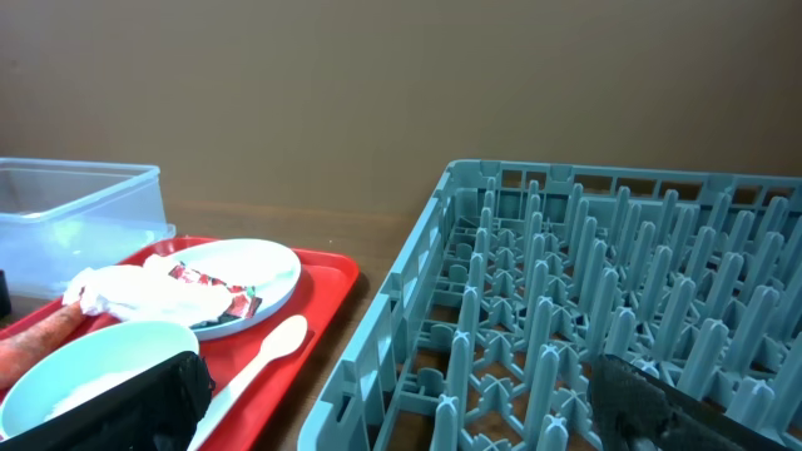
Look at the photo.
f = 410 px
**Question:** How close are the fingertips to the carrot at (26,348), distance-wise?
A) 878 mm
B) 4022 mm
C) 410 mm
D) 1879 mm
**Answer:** C

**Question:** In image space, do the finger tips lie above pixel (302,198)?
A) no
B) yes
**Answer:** A

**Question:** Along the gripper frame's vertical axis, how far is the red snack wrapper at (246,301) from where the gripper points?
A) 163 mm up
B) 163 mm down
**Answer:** B

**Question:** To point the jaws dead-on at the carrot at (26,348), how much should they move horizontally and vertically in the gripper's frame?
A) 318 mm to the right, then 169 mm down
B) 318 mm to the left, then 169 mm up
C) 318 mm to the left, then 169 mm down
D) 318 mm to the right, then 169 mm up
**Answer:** C

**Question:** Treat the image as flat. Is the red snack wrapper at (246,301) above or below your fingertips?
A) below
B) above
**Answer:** B

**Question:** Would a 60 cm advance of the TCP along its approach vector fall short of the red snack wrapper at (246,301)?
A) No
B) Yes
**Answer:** A

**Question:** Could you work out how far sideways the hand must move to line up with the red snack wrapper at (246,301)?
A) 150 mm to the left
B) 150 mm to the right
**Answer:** A

